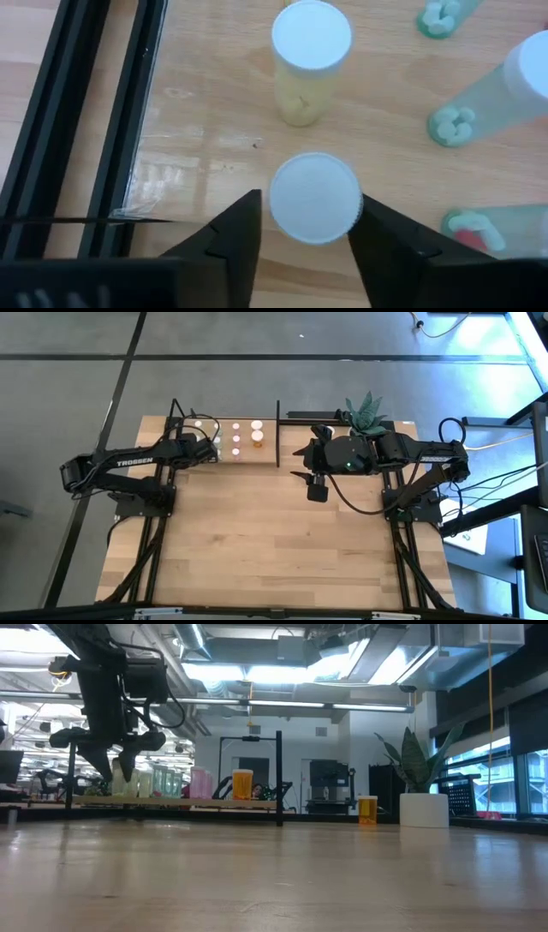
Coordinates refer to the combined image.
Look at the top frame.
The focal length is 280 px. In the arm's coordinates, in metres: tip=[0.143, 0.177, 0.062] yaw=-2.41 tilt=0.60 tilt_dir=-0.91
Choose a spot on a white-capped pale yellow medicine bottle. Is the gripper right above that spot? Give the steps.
White-capped pale yellow medicine bottle: pixel (314, 199)
Where the gripper would land: (302, 205)
Error right in the image ≈ -0.001 m
Error up in the image ≈ -0.002 m
Image right, in the arm's axes = (cos(yaw), sin(yaw)) = (cos(-2.41), sin(-2.41)) = (-0.744, -0.668)
Image up, in the arm's axes = (-sin(yaw), cos(yaw)) = (0.668, -0.744)
Move = error right × image right + error up × image up = -0.001 × (-0.744, -0.668) + (-0.002) × (0.668, -0.744) = (-0.001, 0.002) m
Target = tip + move = (0.143, 0.177) + (-0.001, 0.002) = (0.142, 0.179) m
Distance to move = √((-0.001)² + 0.002²) = 0.002 m
Lined up (within 0.02 m)? 0.002 < 0.02, so yes
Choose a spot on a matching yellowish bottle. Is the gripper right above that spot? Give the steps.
Matching yellowish bottle: pixel (310, 59)
Where the gripper would land: (302, 205)
Error right in the image ≈ 0.000 m
Error up in the image ≈ 0.043 m
Image right, in the arm's axes = (cos(yaw), sin(yaw)) = (cos(-2.41), sin(-2.41)) = (-0.744, -0.668)
Image up, in the arm's axes = (-sin(yaw), cos(yaw)) = (0.668, -0.744)
Move = error right × image right + error up × image up = 0.000 × (-0.744, -0.668) + 0.043 × (0.668, -0.744) = (0.029, -0.032) m
Target = tip + move = (0.143, 0.177) + (0.029, -0.032) = (0.172, 0.145) m
Distance to move = √(0.029² + (-0.032)²) = 0.043 m
Lined up (within 0.02 m)? 0.043 ≥ 0.02, so no
